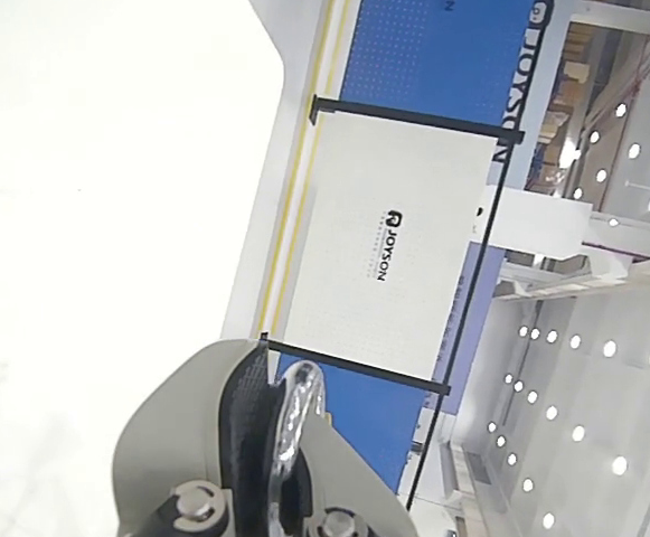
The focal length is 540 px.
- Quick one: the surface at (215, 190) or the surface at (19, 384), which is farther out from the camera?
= surface at (215, 190)
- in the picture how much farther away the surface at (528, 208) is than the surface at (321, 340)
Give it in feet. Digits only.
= 15.1
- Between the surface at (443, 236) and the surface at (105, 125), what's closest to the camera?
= surface at (105, 125)
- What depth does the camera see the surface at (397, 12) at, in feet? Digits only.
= 10.4
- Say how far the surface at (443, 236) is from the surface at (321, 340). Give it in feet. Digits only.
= 3.0
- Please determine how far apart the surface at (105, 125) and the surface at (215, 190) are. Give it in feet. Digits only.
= 0.7
